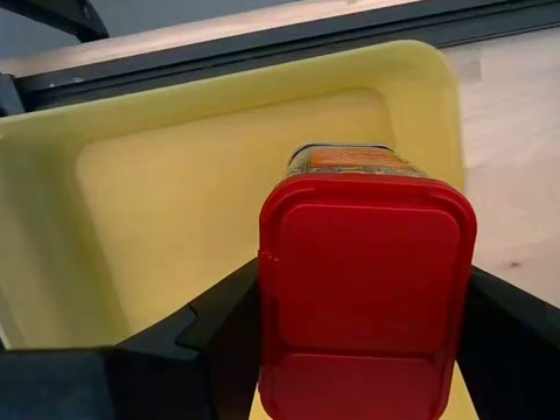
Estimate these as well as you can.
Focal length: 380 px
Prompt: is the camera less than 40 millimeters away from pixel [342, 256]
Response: No.

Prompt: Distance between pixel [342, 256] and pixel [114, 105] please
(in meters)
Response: 0.101

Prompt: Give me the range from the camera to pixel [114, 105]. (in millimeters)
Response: 135

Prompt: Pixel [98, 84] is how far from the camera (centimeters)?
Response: 18.6

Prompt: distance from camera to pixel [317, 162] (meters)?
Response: 0.093

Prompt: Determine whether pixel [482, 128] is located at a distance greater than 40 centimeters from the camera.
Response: No.

